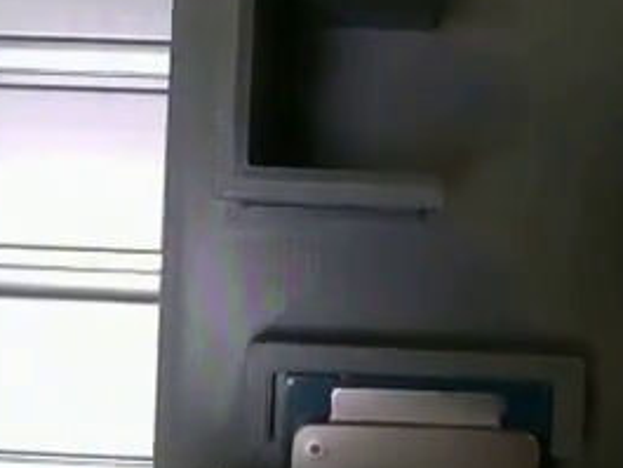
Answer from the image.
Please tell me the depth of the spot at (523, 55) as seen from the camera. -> The spot at (523, 55) sits about 16.7 centimeters away.
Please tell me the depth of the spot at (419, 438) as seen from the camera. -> The spot at (419, 438) sits about 15.4 centimeters away.
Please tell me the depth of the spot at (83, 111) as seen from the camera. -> The spot at (83, 111) sits about 17.6 centimeters away.
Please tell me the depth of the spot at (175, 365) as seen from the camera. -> The spot at (175, 365) sits about 17.0 centimeters away.
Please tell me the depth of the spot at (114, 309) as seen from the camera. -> The spot at (114, 309) sits about 17.7 centimeters away.
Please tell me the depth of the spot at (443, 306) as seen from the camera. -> The spot at (443, 306) sits about 16.7 centimeters away.
